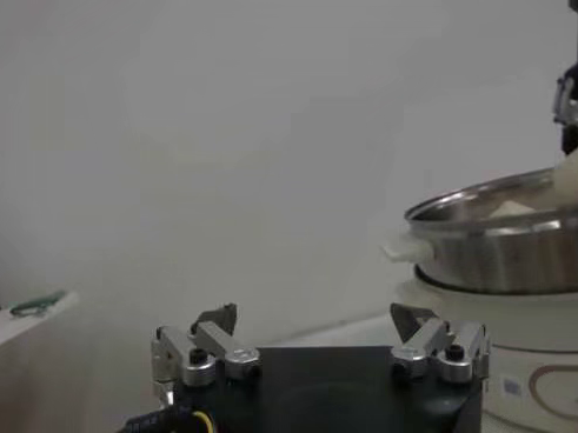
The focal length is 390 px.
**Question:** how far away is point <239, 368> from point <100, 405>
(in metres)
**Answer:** 0.81 m

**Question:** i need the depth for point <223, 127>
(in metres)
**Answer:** 0.73 m

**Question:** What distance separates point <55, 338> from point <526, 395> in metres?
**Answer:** 0.82 m

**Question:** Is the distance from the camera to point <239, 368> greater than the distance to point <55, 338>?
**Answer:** nope

